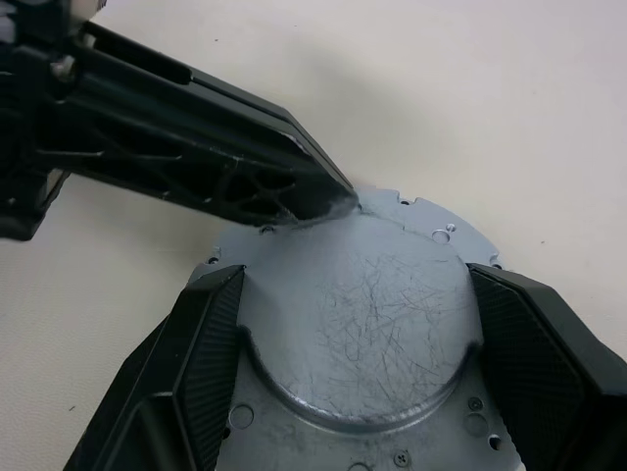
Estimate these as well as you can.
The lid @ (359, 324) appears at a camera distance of 0.088 m.
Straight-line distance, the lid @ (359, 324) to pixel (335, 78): 0.121 m.
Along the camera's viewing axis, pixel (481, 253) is 0.102 m out.
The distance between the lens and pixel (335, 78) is 0.169 m.
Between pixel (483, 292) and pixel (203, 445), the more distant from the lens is pixel (483, 292).
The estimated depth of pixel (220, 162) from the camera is 0.078 m.
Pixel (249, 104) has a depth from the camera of 0.083 m.
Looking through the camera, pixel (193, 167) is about 0.077 m away.
